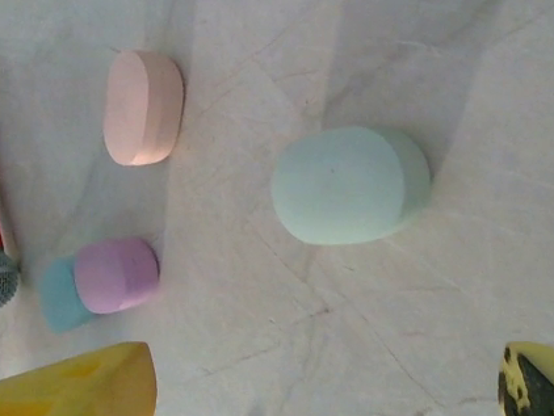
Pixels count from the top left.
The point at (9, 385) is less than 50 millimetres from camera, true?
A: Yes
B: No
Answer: B
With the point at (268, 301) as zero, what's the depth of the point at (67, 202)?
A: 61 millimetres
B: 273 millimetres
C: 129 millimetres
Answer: C
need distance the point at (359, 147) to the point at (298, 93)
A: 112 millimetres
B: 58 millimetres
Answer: B
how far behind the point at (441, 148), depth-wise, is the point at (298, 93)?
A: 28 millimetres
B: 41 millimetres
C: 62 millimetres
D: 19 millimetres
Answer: B
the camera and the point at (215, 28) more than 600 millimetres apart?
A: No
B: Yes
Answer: A
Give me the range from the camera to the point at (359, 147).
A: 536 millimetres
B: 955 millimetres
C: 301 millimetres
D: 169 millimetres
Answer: D
